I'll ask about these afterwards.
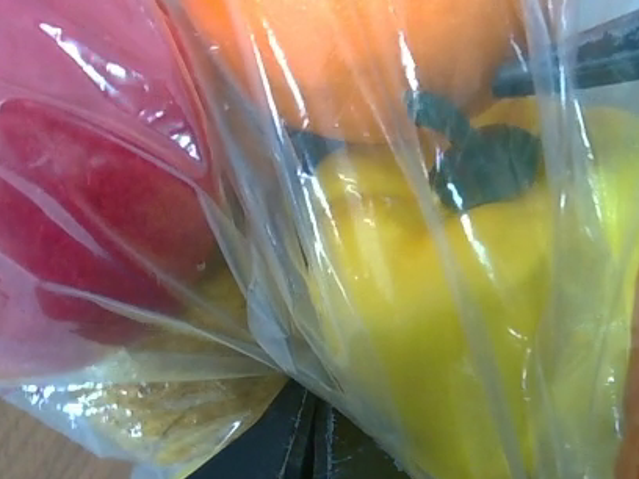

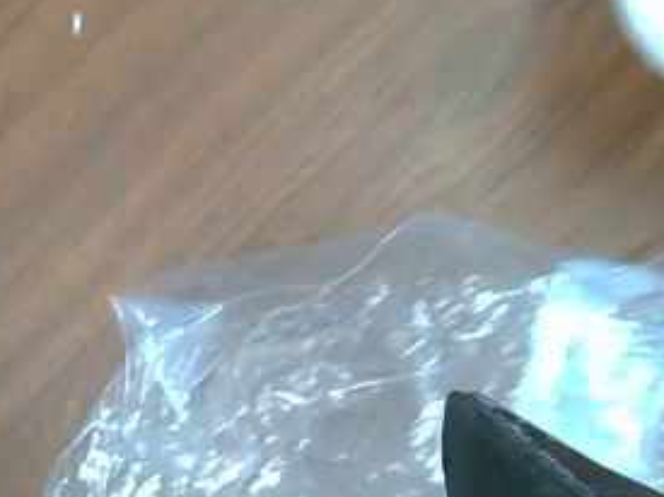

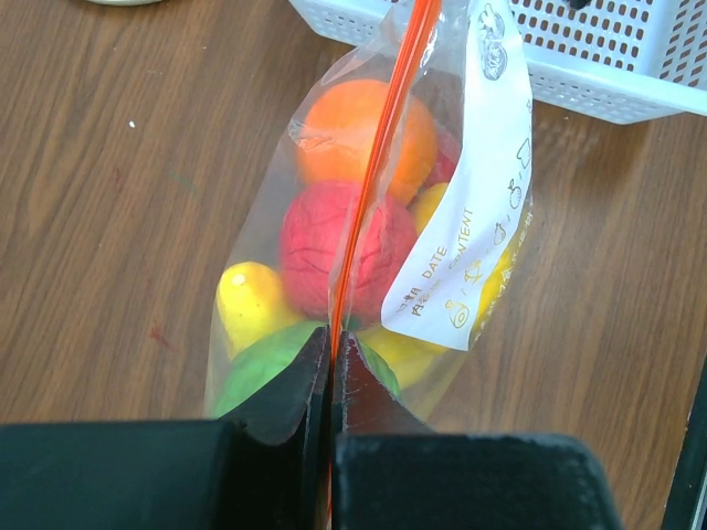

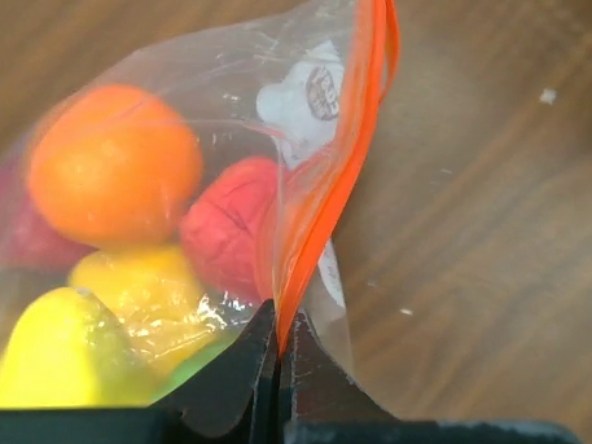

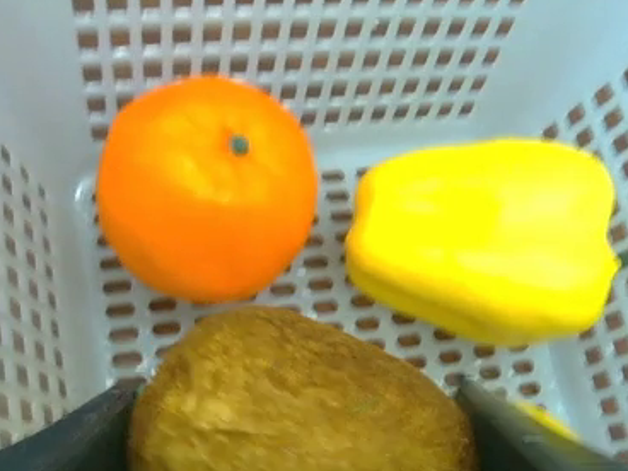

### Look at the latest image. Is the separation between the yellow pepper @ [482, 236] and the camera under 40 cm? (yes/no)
Yes

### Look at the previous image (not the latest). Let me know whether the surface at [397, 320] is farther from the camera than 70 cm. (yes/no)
No

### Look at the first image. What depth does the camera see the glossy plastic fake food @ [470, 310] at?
Approx. 14.0 cm

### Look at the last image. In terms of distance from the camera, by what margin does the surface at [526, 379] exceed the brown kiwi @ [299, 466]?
Approx. 17.6 cm

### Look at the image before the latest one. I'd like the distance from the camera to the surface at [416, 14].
Approx. 30.3 cm

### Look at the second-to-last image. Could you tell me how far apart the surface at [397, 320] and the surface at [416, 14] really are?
Approx. 18.4 cm

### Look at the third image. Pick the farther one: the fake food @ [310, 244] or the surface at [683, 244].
The surface at [683, 244]

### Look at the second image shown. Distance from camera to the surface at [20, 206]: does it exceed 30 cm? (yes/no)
Yes

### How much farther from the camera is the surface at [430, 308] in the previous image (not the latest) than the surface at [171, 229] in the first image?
14.6 cm

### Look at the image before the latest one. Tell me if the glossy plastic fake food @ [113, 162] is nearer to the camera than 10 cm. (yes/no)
No

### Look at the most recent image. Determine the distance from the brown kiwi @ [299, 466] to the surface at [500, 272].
Approx. 14.3 cm

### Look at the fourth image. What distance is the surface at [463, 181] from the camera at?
Approx. 29.5 cm

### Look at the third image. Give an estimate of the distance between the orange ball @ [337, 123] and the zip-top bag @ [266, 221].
Approx. 15.8 cm

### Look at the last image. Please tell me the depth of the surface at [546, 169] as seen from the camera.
Approx. 23.7 cm

